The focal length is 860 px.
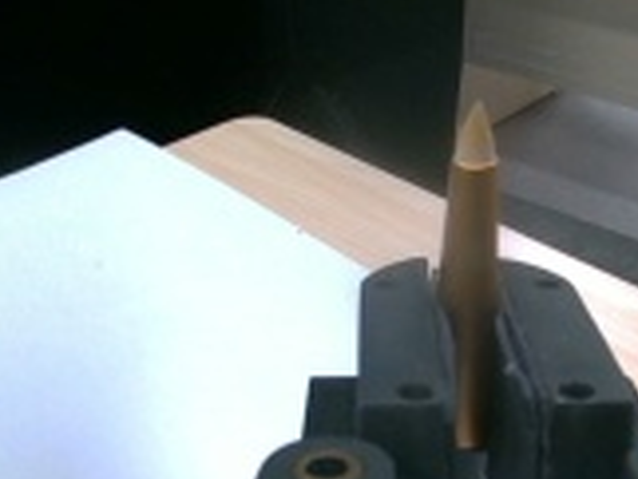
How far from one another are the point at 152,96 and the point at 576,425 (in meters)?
1.319

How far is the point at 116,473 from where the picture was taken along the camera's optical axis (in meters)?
0.325

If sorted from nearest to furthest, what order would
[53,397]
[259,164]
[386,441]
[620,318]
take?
[386,441], [53,397], [620,318], [259,164]

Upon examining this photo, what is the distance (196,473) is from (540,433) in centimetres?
26.3

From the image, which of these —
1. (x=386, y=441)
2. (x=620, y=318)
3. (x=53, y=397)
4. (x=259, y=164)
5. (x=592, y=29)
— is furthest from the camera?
(x=592, y=29)

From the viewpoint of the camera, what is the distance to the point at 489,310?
0.312ft

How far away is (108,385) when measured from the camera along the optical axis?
36.8 centimetres

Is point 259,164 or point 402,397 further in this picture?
point 259,164

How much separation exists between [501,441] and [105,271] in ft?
1.238

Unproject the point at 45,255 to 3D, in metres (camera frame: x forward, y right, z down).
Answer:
(0.460, -0.141, 0.009)

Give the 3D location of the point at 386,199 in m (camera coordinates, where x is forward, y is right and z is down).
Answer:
(0.516, 0.041, -0.023)

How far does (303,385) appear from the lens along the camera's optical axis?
1.165 ft

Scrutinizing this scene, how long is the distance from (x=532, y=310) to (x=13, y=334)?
0.354m

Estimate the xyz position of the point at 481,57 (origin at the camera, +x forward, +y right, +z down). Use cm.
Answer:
(171.7, 32.7, -36.3)

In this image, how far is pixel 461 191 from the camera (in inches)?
3.65

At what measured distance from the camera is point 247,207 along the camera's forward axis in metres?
0.483

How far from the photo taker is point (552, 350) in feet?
0.271

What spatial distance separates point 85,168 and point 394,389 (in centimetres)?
48.9

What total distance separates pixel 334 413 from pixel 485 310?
0.85 inches

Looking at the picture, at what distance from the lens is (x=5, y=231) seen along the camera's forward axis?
48.5 cm

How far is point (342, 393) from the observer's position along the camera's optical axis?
0.089 m

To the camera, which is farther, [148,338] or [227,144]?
[227,144]

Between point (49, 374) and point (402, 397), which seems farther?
point (49, 374)
